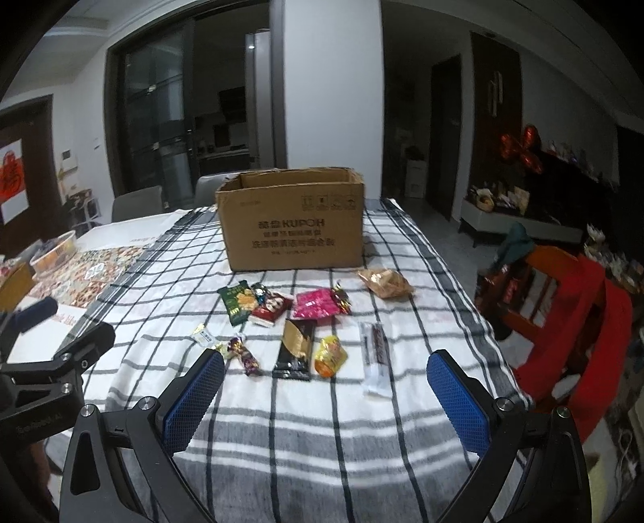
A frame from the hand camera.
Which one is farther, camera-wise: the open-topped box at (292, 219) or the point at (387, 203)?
The point at (387, 203).
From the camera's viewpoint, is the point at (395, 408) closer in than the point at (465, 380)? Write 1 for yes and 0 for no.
0
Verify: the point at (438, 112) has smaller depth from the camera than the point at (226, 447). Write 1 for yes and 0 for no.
0
